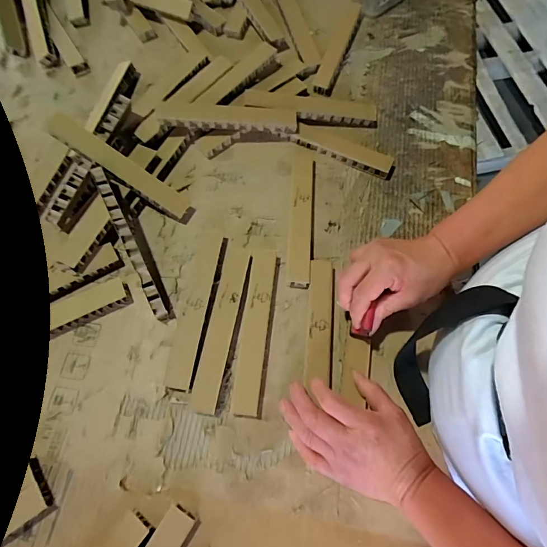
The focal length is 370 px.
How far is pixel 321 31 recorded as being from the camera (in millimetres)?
629

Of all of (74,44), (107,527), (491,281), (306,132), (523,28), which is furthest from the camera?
(523,28)

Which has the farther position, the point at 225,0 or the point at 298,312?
the point at 225,0

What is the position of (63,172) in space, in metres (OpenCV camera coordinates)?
(-0.302, -0.145, 0.531)

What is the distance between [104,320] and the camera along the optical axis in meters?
0.457

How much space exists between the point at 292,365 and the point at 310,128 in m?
0.346

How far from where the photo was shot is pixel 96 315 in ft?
1.494

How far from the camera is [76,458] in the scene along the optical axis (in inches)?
15.81

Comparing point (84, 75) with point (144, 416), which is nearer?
point (144, 416)

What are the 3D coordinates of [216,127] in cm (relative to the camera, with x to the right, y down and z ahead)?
(-8.2, -20.8, 52.8)

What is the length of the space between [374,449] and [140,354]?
0.282 m

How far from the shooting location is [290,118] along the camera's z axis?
1.791 feet

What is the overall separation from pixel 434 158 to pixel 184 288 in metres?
0.409

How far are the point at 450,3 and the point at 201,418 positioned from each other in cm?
79.9

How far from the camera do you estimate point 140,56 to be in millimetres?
602

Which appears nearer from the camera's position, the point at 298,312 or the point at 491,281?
the point at 491,281

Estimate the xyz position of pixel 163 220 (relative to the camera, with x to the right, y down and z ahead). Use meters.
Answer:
(-0.150, -0.073, 0.504)

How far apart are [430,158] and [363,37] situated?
250 mm

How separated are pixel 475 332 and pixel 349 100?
0.431 meters

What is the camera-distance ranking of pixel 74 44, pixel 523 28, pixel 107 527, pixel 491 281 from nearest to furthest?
pixel 491 281 < pixel 107 527 < pixel 74 44 < pixel 523 28

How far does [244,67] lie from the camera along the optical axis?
575 mm

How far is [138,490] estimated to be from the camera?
1.280 ft

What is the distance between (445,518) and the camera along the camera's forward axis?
0.314 m
